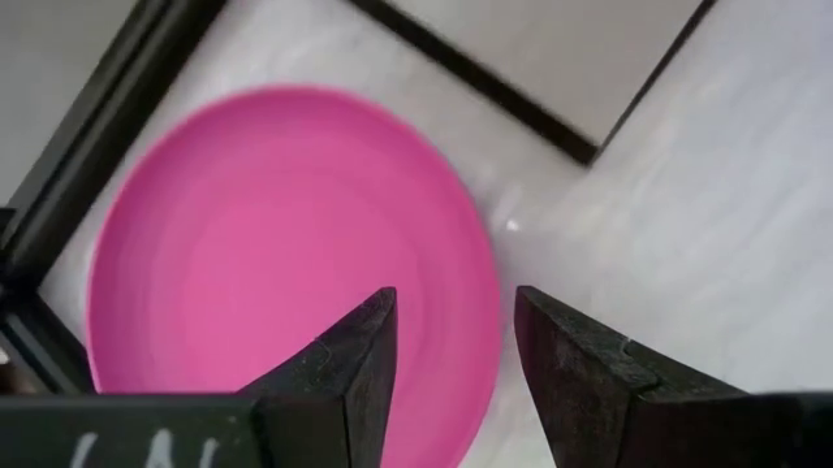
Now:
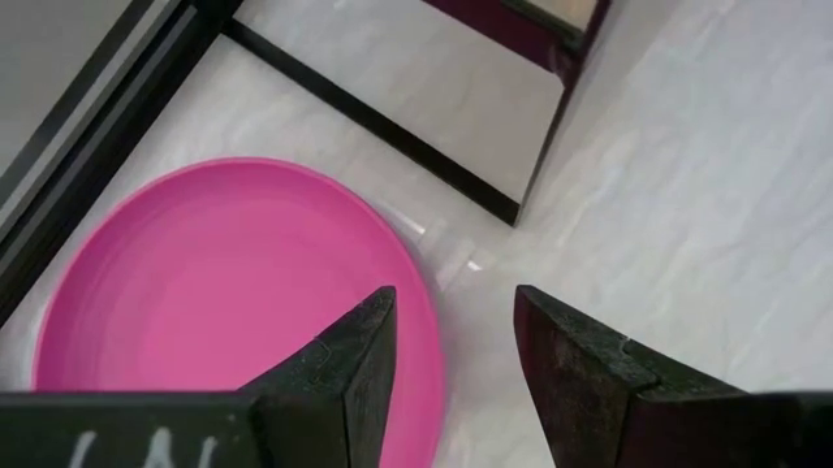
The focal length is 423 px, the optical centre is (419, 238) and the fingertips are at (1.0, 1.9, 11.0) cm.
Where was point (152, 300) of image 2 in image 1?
[197, 239]
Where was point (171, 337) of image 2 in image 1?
[215, 278]
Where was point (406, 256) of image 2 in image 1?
[467, 202]
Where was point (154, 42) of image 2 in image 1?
out of view
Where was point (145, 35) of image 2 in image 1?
out of view
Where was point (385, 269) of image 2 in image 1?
[442, 213]
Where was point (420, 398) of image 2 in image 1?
[473, 353]
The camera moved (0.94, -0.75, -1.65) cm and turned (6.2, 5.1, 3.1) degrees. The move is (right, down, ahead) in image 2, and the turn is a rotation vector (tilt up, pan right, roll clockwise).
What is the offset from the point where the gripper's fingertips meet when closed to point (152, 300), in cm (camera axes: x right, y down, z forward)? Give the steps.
Match in image 1: (197, 239)
Lens distortion: small
With the camera's turn undone = (197, 239) rotated by (-6.2, -5.1, -3.1) degrees = (146, 300)
Shift in x = 146 - 152 = -6 px, too small to triangulate
Depth by eye ≈ 21.7 cm
Right of the camera ≈ -13.9 cm
Down from the camera ≈ 3.3 cm
From the fingertips = (right, down, depth) - fingertips = (-13.9, 3.3, 21.7) - (1.0, 1.9, 11.0) = (-14.9, 1.4, 10.7) cm
Is that point where the fingertips would close? no
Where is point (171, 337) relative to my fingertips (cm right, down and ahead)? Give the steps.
Match in image 1: (215, 278)
Lens distortion: small
With the camera's turn undone = (215, 278) rotated by (-6.2, -5.1, -3.1) degrees = (166, 341)
Shift in x = 166 - 171 = -5 px, too small to triangulate
Depth by eye ≈ 21.3 cm
Right of the camera ≈ -12.7 cm
Down from the camera ≈ 5.1 cm
From the fingertips = (right, down, depth) - fingertips = (-12.7, 5.1, 21.3) - (1.0, 1.9, 11.0) = (-13.7, 3.2, 10.3) cm
Is that point where the fingertips would close? no
